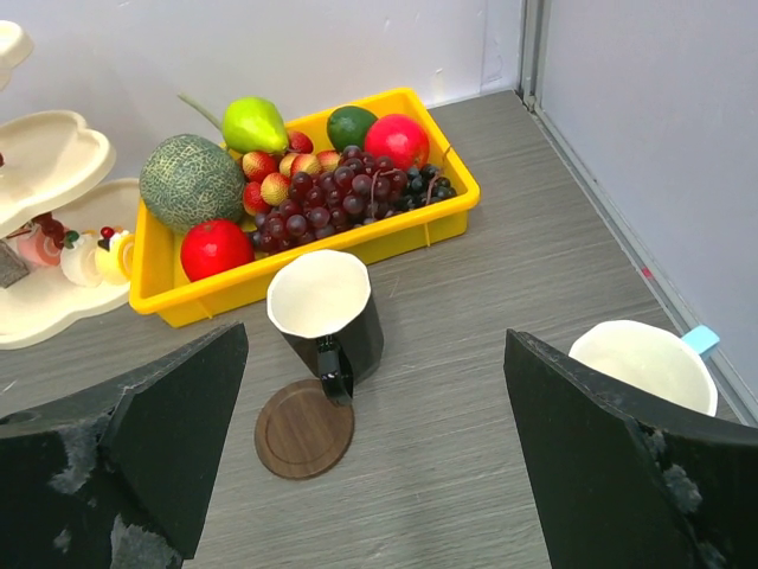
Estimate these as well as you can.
(1) in the photo, does the black mug at column 320, row 299 have to go down or up to get to the wooden coaster at column 303, row 432?
Solution: down
(2) Relative to the white mug at column 641, row 355, where is the black mug at column 320, row 299 along the camera's left/right, up/down and forward/back axes? Measure in millimeters. Count left and up and forward as positive.
Solution: (220, 34, 77)
(3) Which way, left or right, should the white mug at column 641, row 355 be dragged across the image to reach the wooden coaster at column 303, row 432?
Solution: left
(4) Is the black mug at column 320, row 299 more than 110 millimetres wide?
Solution: no
